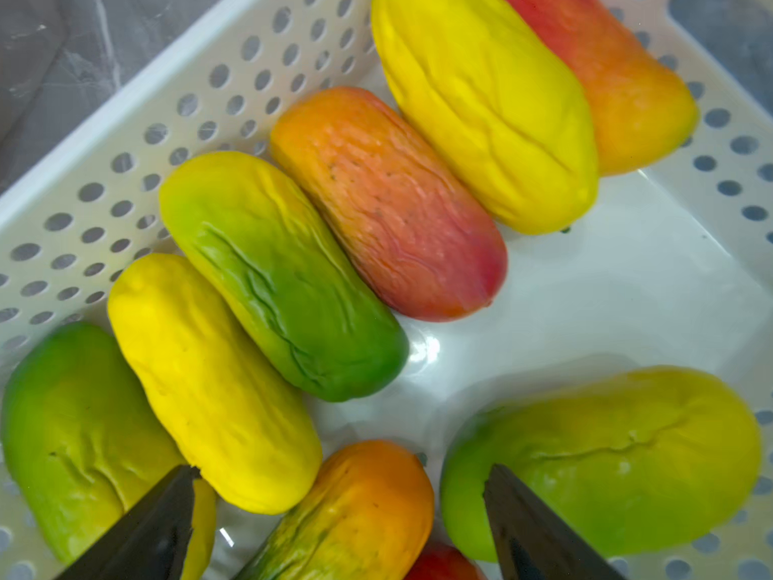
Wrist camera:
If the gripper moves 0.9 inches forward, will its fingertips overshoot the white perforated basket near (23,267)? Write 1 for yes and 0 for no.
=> 0
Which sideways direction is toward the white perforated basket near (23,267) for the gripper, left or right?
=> Left
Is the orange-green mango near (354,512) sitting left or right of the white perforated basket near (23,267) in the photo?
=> Right
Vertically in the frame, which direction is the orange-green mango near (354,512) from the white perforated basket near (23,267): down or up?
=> Down
